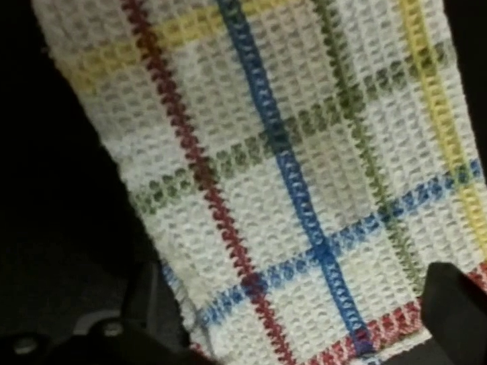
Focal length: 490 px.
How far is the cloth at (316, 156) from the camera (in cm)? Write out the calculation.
Physical size ~ 12.3 cm
Edges: (132, 204), (467, 117)
Size in the image = sqrt((467 - 132)**2 + (204 - 117)**2) = 346 px
Depth = focal length * physical size / size in the image = 490 * 12.3 / 346 = 17.4 cm
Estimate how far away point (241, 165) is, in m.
0.17
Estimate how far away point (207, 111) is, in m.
0.16
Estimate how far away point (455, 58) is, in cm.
17.3
